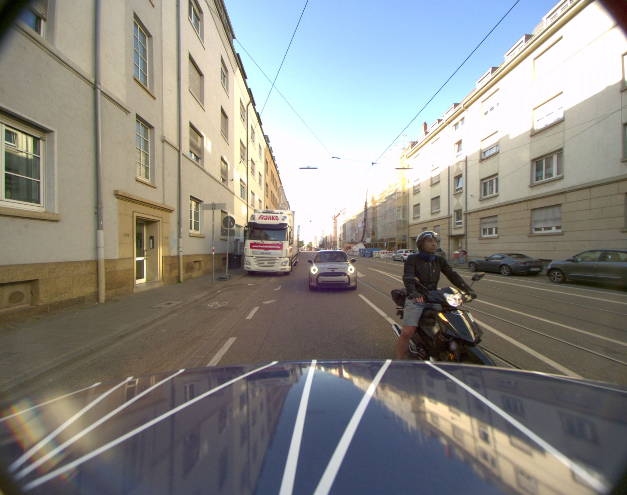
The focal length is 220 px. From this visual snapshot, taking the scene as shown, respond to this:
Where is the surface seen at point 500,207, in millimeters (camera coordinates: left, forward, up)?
(-13981, 16576, 3172)

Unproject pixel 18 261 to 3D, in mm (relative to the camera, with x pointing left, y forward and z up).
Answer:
(5459, 4055, -218)

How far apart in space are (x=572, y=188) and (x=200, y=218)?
20.1m

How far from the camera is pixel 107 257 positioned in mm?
5872

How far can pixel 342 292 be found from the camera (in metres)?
8.09

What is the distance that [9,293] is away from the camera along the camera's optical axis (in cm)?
402

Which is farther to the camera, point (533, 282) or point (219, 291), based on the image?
point (533, 282)

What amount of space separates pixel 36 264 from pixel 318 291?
6.43 m

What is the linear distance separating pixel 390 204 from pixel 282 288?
93.6 feet

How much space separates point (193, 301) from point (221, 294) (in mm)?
1509

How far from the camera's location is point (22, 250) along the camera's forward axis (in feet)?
13.5

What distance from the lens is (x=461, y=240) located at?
2146 cm

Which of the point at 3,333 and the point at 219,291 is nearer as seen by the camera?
the point at 3,333

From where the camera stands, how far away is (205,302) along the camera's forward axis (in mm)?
6729

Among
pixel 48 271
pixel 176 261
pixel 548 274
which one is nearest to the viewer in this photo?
pixel 48 271

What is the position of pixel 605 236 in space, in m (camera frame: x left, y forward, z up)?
(-14.29, 10.82, 0.66)

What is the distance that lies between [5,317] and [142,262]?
374 cm

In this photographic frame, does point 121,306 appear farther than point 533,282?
No

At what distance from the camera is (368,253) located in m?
36.8

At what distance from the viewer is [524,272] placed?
11.4 metres

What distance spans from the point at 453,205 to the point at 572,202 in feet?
33.0

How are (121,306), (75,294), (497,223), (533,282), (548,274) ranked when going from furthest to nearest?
(497,223) → (533,282) → (548,274) → (121,306) → (75,294)

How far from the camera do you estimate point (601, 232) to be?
432 inches
